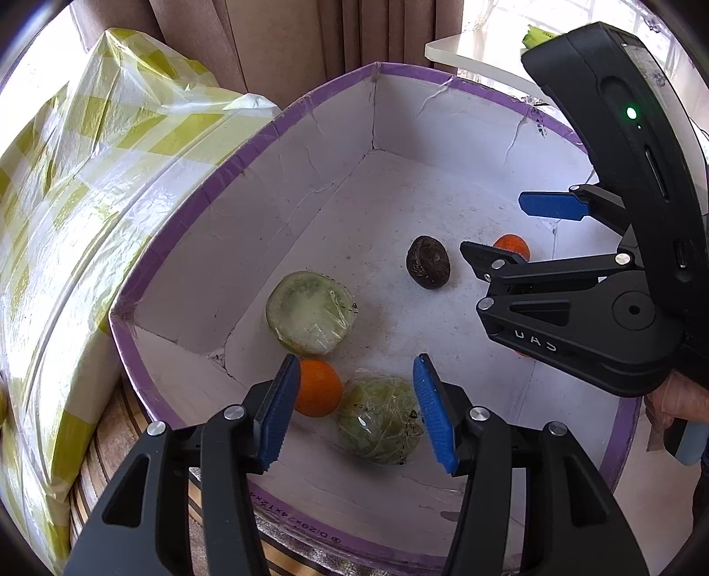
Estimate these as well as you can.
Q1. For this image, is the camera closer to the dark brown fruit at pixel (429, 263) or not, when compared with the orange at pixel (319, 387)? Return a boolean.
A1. False

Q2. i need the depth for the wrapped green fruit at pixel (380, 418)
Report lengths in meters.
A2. 0.144 meters

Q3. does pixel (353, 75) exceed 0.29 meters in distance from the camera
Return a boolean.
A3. False

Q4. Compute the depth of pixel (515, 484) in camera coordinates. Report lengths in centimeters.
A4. 14.1 centimeters

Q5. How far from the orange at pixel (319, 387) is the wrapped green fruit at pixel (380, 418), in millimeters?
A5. 40 millimeters

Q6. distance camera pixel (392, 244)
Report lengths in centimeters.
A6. 23.7 centimeters

